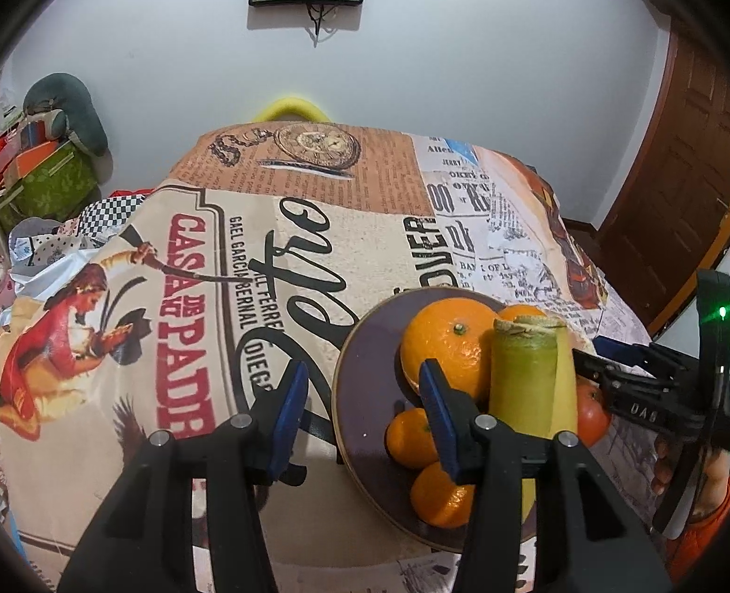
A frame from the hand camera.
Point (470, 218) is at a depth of 34.3 centimeters.
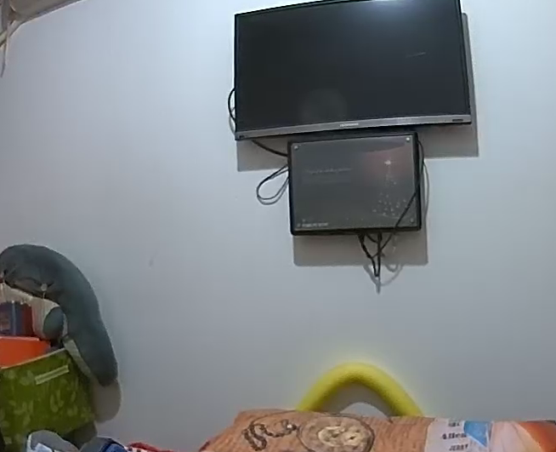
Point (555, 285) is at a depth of 141.8 centimeters.
